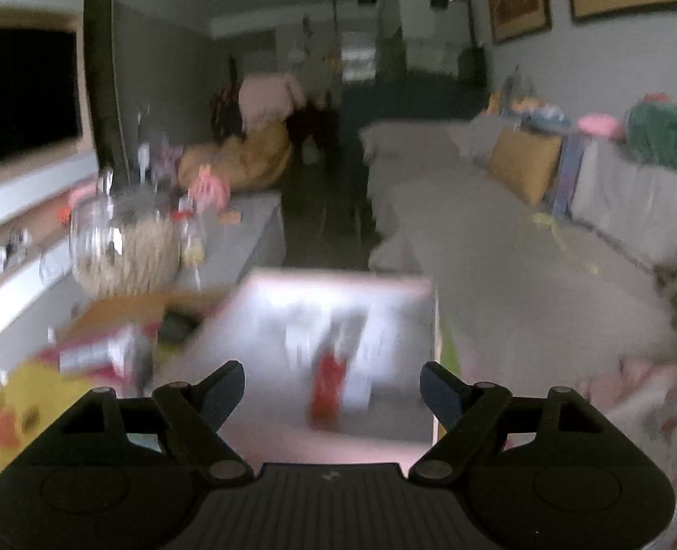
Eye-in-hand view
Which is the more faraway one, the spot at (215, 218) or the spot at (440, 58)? spot at (440, 58)
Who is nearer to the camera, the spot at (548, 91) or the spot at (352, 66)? spot at (548, 91)
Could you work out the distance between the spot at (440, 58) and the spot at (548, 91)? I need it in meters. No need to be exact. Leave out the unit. 1.1
